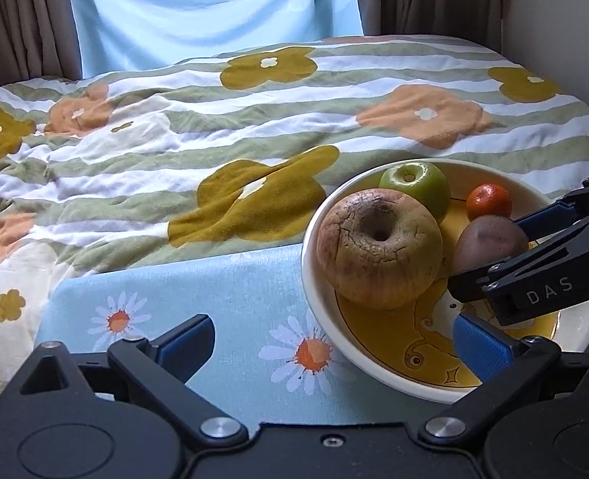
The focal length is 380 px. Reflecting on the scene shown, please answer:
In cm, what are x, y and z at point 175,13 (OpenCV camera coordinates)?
(-47.6, -85.4, 122.4)

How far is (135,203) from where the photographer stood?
664 mm

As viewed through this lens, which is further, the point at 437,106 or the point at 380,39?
the point at 380,39

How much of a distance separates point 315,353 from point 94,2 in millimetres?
1555

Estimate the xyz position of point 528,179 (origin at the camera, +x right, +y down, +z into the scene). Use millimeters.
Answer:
(407, -104, 568)

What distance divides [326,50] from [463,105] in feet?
1.488

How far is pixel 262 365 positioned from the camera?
226mm

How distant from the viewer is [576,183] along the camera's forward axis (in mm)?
531

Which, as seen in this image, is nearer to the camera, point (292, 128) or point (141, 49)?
point (292, 128)

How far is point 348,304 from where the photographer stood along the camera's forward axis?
0.773 ft

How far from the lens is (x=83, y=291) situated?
0.279 m

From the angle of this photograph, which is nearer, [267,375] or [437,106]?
[267,375]

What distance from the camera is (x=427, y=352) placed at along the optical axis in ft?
0.687

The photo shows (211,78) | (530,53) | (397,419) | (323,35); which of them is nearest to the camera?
(397,419)

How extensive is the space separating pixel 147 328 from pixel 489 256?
234 mm

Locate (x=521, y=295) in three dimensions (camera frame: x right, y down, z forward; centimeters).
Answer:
(9.5, 2.4, 13.8)

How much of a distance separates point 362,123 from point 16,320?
2.436 feet

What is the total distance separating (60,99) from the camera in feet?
3.363

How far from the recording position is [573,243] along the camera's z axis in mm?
130

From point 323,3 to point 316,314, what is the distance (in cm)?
145.3

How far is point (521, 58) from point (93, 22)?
5.411 feet

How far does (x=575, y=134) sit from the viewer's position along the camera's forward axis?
61.1cm

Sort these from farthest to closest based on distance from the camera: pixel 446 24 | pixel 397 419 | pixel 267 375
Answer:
pixel 446 24 → pixel 267 375 → pixel 397 419
